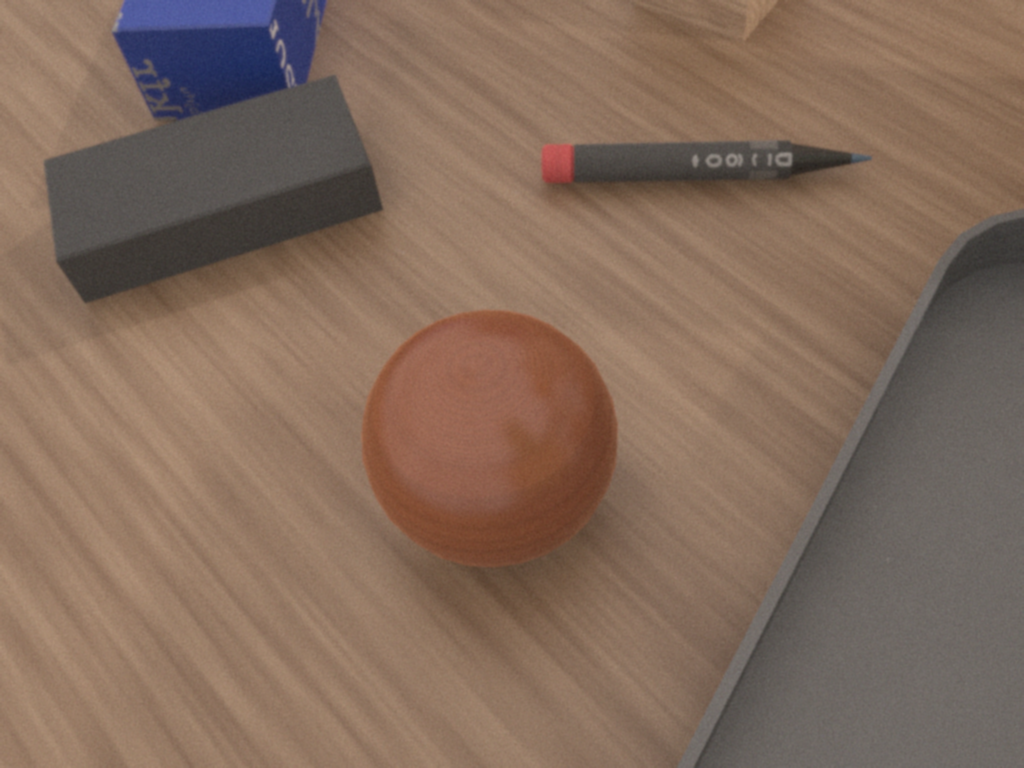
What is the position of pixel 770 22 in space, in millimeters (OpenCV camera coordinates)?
(87, -121, 339)

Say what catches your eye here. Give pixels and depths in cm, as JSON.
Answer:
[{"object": "marker", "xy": [687, 161], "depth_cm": 29.4}, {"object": "box", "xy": [208, 188], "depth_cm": 28.8}]

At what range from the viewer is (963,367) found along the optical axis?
25.5 cm

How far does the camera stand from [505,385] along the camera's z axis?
0.654ft

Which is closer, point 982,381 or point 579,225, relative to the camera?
point 982,381

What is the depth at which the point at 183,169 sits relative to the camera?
0.962 ft

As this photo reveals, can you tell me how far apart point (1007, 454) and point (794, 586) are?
0.063m

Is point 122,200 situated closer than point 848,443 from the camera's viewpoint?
No

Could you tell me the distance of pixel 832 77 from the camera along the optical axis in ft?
1.057

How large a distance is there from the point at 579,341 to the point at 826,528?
0.081 metres

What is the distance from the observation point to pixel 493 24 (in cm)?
35.1

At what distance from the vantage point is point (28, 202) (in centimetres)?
32.0

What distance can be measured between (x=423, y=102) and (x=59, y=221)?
0.118 metres

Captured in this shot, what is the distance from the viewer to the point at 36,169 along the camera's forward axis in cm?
32.8

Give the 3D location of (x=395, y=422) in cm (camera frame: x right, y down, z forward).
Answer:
(-2.3, 0.8, 20.4)

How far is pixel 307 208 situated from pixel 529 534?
13.5 centimetres

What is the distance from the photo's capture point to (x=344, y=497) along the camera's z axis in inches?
9.93

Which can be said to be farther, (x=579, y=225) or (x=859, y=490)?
(x=579, y=225)
